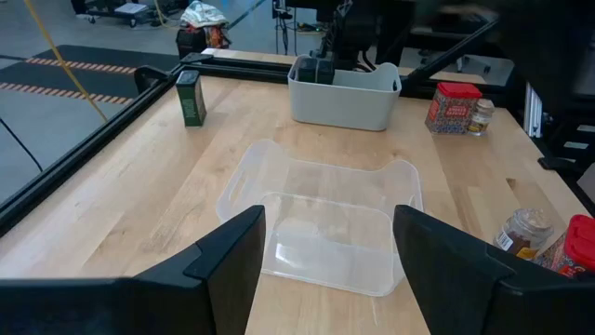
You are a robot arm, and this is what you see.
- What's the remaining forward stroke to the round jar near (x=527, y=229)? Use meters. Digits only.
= 0.181
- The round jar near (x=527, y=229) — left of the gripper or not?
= No
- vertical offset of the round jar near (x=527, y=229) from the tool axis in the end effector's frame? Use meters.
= down: 0.112
